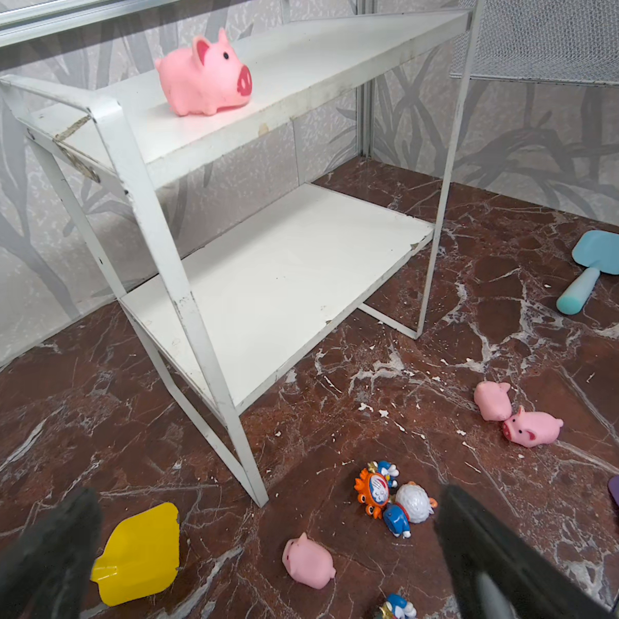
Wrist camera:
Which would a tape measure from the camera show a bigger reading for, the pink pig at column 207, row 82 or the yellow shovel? the yellow shovel
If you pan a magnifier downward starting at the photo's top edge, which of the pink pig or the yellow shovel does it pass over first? the pink pig
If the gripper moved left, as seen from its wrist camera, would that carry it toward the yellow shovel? yes
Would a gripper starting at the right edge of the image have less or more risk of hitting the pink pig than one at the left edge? less
